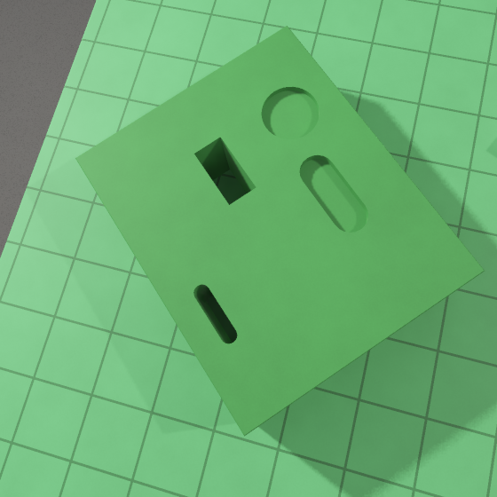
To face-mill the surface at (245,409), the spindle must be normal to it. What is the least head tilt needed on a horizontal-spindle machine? Approx. 90°.
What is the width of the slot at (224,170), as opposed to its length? Approx. 0.7 in.
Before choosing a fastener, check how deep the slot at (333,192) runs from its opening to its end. Approx. 0.2 in.
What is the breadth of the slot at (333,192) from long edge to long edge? Approx. 0.8 in.
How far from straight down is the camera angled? Approx. 13°.
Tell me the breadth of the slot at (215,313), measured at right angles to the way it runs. Approx. 0.4 in.
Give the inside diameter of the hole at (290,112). Approx. 1.4 in.
